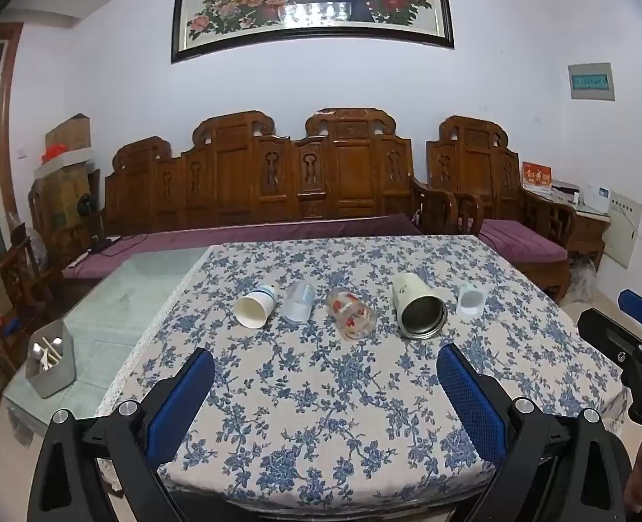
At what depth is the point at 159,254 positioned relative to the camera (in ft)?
3.037

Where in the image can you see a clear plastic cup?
[299, 307]

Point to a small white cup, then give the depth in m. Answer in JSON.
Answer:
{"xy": [470, 303], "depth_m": 0.516}

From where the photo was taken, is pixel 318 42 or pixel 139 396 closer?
pixel 139 396

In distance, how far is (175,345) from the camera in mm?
471

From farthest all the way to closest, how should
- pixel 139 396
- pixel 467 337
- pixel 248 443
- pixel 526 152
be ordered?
pixel 526 152
pixel 467 337
pixel 139 396
pixel 248 443

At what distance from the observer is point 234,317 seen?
563mm

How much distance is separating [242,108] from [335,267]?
1268mm

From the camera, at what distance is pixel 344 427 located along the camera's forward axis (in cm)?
32.0

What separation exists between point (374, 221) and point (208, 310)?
1.065m

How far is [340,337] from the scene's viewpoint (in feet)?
1.624

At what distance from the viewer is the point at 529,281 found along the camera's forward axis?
24.32 inches

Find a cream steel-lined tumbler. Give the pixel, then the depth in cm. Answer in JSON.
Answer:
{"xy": [418, 307], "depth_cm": 47.0}

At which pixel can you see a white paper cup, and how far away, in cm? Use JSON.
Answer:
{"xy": [255, 308], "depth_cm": 51.4}

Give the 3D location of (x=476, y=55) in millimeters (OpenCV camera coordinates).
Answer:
(1013, -1373, 1235)

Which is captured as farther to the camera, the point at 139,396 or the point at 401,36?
the point at 401,36

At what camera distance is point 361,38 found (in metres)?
1.259

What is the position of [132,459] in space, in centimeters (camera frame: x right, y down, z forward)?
(-4.8, 4.9, 4.4)

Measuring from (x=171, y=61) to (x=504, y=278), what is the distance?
2.113 metres

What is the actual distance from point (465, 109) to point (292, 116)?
1082mm

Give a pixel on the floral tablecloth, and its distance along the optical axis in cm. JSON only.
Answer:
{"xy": [327, 415], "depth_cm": 33.8}

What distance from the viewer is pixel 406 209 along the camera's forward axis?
60.83 inches
